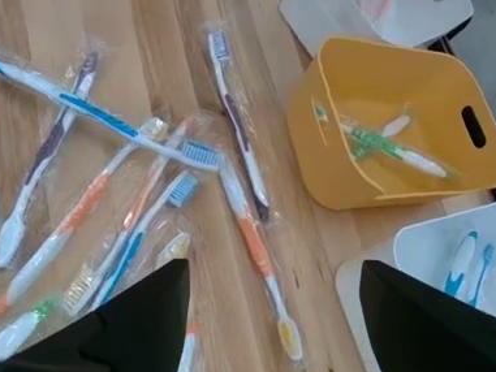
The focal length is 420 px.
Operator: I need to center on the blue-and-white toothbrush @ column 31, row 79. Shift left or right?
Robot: Left, no doubt.
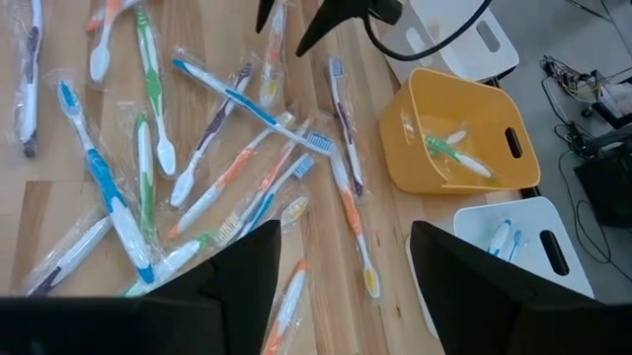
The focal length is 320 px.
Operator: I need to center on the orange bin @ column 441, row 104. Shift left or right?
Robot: Right, no doubt.
